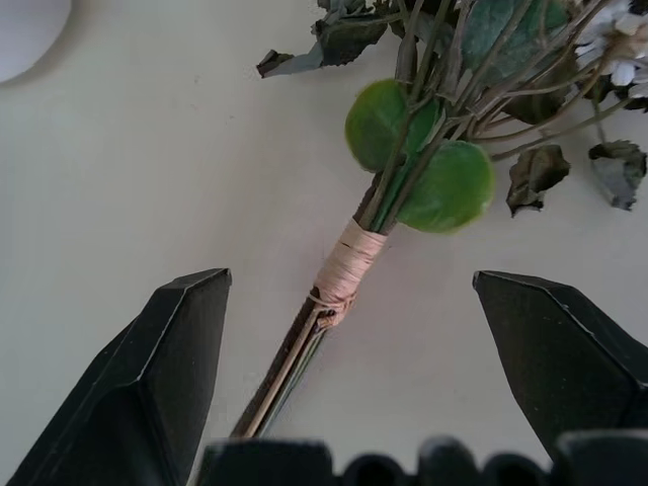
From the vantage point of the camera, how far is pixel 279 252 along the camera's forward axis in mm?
143

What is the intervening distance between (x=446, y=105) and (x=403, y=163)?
19mm

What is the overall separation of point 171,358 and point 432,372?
85 mm

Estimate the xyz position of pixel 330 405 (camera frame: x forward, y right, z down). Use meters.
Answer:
(0.131, 0.003, 0.053)

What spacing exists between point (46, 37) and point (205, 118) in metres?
0.077

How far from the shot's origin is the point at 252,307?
139 mm

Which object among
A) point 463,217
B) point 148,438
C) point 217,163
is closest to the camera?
point 148,438

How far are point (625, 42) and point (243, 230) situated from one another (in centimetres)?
13.9

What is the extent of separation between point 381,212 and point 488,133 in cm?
5.2

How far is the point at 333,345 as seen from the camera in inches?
5.24

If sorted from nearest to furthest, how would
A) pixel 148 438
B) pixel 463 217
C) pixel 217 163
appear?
pixel 148 438 → pixel 463 217 → pixel 217 163

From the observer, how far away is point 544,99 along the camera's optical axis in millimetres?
129

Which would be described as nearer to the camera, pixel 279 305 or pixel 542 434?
pixel 542 434

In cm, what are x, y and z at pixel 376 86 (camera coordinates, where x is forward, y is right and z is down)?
(11.5, 1.6, -4.5)

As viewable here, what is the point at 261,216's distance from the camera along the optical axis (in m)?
0.148

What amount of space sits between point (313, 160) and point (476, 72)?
62 mm

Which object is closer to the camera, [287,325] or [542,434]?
[542,434]

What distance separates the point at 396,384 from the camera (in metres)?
0.127

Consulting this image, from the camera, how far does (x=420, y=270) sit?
12.9 centimetres

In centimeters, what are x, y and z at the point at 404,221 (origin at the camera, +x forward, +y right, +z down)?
(11.9, 2.5, -0.6)

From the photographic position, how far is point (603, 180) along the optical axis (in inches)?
5.29

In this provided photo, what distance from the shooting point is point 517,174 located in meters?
0.135

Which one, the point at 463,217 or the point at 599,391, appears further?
the point at 463,217
